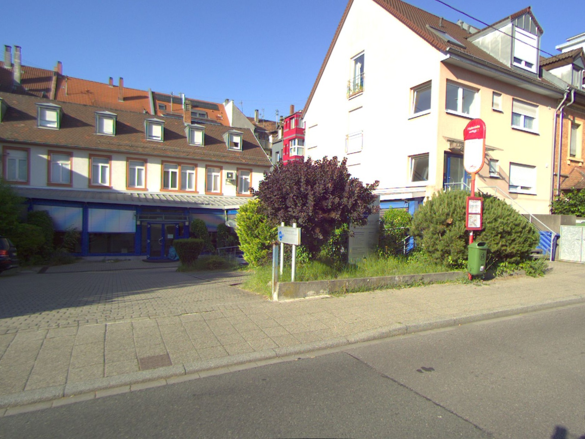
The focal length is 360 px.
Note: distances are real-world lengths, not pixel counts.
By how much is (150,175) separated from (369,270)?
71.4 ft

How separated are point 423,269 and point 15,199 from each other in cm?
2051

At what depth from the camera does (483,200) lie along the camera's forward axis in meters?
8.74

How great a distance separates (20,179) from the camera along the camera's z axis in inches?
893

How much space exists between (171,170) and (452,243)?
22960 mm

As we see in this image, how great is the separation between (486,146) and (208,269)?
12.8 m

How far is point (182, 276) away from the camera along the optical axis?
450 inches

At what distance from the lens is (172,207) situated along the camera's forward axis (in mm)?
22400

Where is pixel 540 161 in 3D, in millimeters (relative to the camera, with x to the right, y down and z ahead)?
(12165, -2718, 16917)

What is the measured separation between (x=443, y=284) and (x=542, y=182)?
13.5 metres

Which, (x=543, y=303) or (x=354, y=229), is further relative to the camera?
(x=354, y=229)

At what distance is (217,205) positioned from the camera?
2311 centimetres

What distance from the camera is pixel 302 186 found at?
25.1 ft

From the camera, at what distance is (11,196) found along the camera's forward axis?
19196 millimetres

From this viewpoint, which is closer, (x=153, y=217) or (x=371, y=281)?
(x=371, y=281)

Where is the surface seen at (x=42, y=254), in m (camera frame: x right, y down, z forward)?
(-13.20, 1.78, 19.96)

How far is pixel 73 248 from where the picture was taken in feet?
78.6

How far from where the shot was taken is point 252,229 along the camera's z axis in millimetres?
14277

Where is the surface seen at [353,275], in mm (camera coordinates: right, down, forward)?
(1208, 1069, 7083)

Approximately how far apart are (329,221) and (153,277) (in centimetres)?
618

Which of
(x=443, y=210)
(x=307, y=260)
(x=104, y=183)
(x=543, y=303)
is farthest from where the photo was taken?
(x=104, y=183)

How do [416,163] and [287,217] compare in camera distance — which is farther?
[416,163]

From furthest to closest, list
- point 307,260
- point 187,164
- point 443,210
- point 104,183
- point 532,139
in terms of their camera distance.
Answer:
point 187,164 > point 104,183 > point 532,139 > point 307,260 > point 443,210
